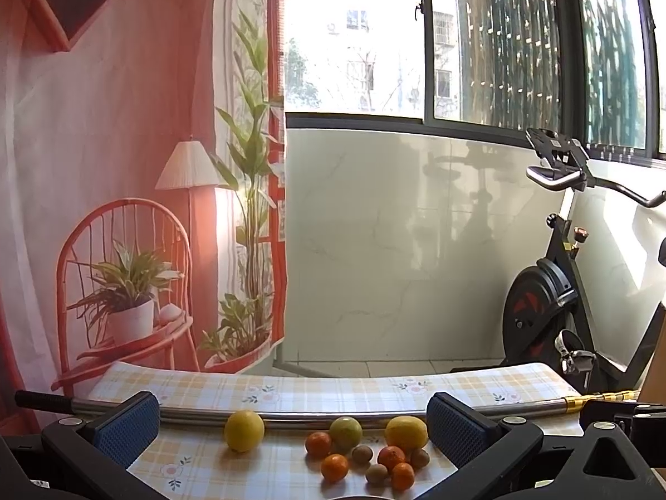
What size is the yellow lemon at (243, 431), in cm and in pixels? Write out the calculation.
True size ≈ 5.6 cm
Edges: (224, 431), (264, 431)
Size in pixels = 264 - 224 = 40 px
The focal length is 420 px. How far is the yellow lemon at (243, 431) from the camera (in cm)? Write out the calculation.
Depth = focal length · true size / size in pixels = 420 · 5.6 / 40 = 58.8 cm
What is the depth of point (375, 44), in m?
1.48
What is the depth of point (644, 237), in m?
1.03
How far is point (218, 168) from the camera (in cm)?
110.7
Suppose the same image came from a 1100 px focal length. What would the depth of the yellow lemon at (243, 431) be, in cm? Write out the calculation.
Depth = focal length · true size / size in pixels = 1100 · 5.6 / 40 = 154.0 cm
